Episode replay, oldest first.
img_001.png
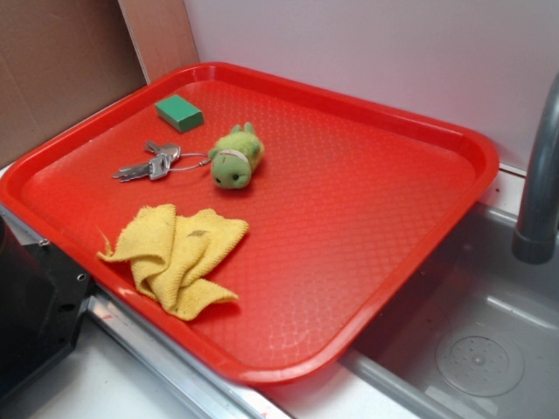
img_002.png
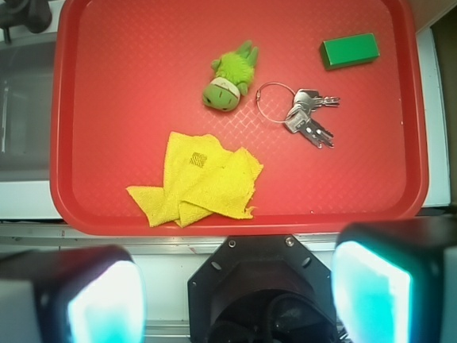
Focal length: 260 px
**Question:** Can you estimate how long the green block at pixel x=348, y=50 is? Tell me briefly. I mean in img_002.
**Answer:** 6.5 centimeters.

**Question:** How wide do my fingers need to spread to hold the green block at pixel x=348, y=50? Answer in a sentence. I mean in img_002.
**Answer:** I'd put it at 3.2 centimeters.

